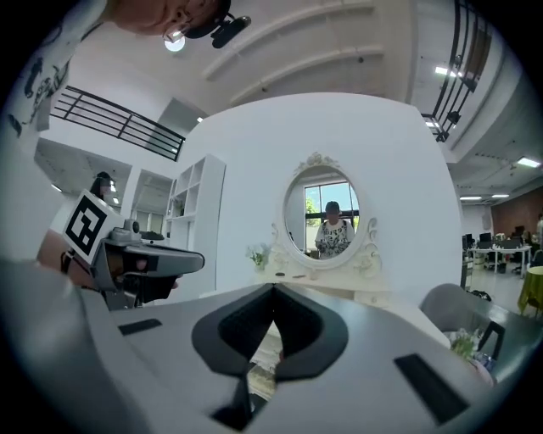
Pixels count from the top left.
Prompt: Tell me the distance between the camera and the spot at pixel (320, 166). Reply in plain English.
Response: About 30.4 in.

Prompt: How far would I have to move to get from the spot at pixel (260, 174) to the spot at pixel (347, 160) in a straight line? Reply in plain English.
Response: Just about 26.7 in.

Prompt: Camera-to-spot at pixel (319, 165) range? Reply in plain English.
Response: Approximately 30.4 in.

Prompt: Say which is nearer to the lens: the spot at pixel (260, 174) or the spot at pixel (366, 256). Reply in plain English.
Response: The closer one is the spot at pixel (366, 256).

Prompt: If you stretched a string from the spot at pixel (320, 166) straight to the spot at pixel (319, 165), how long would it be? Reply in plain English.
Response: Roughly 0.3 in.

Prompt: In terms of distance to the camera, which is greater: the spot at pixel (389, 199) or the spot at pixel (223, 225)? Reply in plain English.
Response: The spot at pixel (223, 225) is farther.

Prompt: Compute the depth of the spot at pixel (347, 160) in camera coordinates. Reply in plain English.
Response: Depth: 27.5 in.

